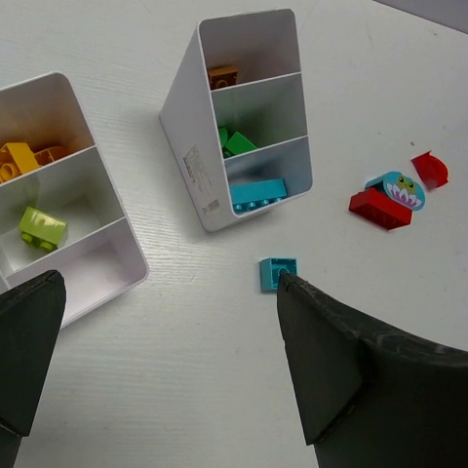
How far forward until the jaws are level with the red lego seen at (372, 205) (centimeters)? 22.3
How far is the long teal lego seen at (253, 195) from where the fingertips are (centimeters)? 25.4
Is the red lego seen at (372, 205) further left than the gripper is? Answer yes or no. no
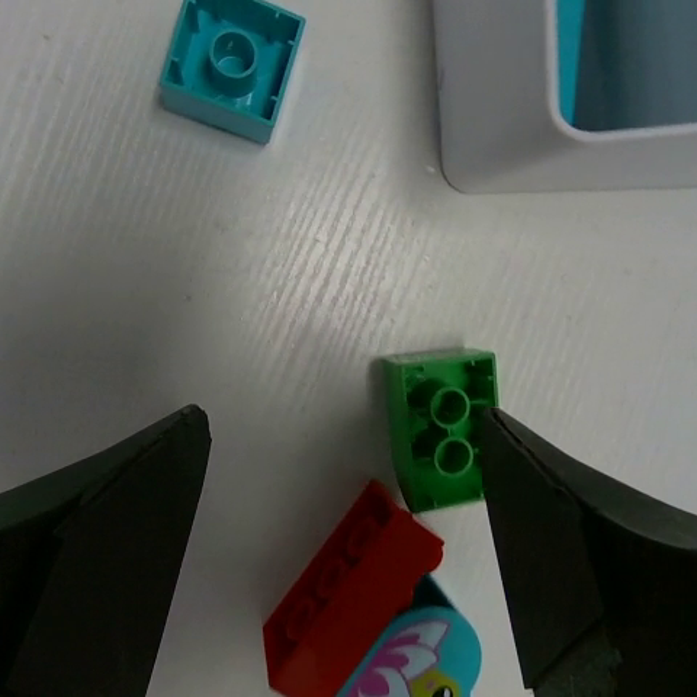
How far forward until the jaws are level with the green brick seen at (439, 391) (centimeters)? 2.2
Is the green brick seen at (439, 391) further left than the gripper is? Answer yes or no. no
